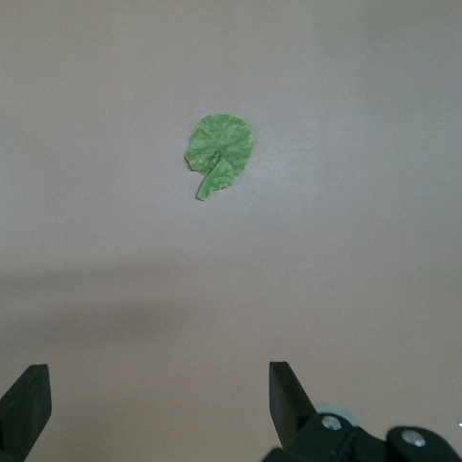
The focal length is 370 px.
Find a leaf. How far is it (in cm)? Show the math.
Pixel: (219, 148)
Edges: (189, 143), (242, 169)
Apparent span = √((242 − 189)² + (169 − 143)²) = 59 px
Physical span ≈ 9.8 cm
Depth = focal length × physical span / apparent span = 370 × 9.8 / 59 = 61.5 cm
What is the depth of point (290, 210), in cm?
62.7
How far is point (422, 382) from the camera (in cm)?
64.6
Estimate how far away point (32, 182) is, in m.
0.62
